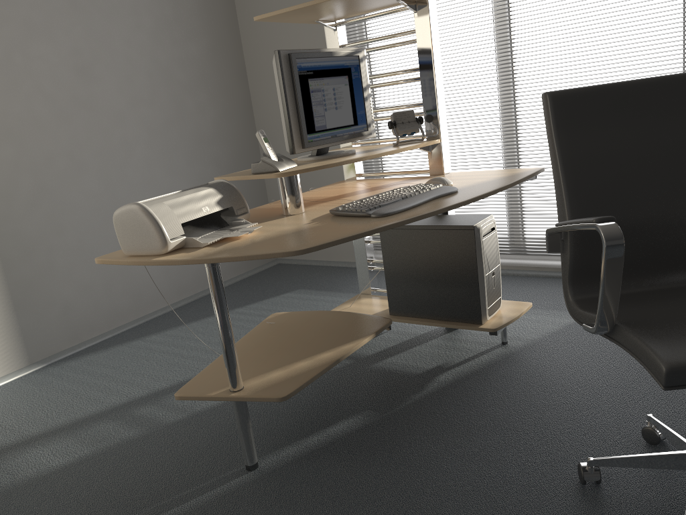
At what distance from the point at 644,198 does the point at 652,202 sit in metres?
0.02

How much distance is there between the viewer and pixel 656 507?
150cm

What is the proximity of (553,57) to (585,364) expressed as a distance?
176 cm

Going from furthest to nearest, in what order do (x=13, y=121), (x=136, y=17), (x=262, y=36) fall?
(x=262, y=36) → (x=136, y=17) → (x=13, y=121)

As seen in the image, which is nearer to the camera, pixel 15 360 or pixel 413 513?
pixel 413 513

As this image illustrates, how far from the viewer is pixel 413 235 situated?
2519 mm

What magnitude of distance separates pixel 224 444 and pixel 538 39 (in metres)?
2.62

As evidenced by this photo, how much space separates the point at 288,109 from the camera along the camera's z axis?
7.20 ft

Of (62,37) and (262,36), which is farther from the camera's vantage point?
(262,36)

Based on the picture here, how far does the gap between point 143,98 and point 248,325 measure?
4.92ft

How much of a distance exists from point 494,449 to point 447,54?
236cm

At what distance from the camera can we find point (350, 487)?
1.75 meters

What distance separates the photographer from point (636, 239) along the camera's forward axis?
1.55m

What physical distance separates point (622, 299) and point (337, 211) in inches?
35.1

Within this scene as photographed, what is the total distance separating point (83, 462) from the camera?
2.10 metres

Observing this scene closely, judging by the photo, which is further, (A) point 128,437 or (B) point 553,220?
(B) point 553,220

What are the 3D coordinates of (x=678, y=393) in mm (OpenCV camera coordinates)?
(1132, 458, 2006)

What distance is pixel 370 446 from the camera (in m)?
1.95

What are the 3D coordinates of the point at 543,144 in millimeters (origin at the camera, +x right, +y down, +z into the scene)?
(1136, -639, 3363)

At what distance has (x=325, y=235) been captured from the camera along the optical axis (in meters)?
1.72

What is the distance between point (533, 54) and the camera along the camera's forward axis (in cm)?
315

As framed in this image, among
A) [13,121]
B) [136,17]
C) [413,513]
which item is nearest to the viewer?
[413,513]

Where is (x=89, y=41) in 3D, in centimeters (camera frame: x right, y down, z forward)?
(-138, -117, 324)
